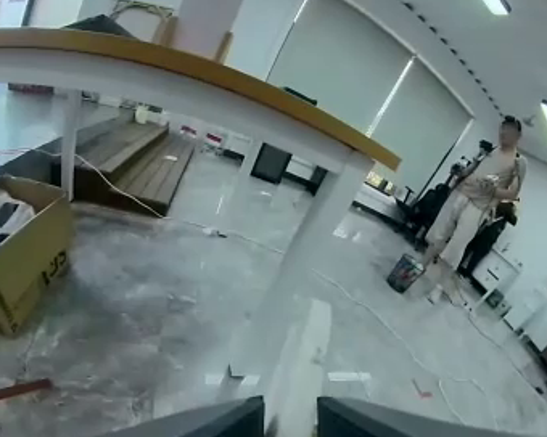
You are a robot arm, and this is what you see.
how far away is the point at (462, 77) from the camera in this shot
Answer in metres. 3.250 metres.
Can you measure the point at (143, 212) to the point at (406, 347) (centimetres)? 173.4 centimetres.
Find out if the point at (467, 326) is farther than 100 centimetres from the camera Yes.
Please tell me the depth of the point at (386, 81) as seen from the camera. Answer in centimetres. 333.3 centimetres.
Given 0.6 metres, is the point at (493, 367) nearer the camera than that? No.
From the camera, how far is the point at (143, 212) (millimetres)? 1351 millimetres.
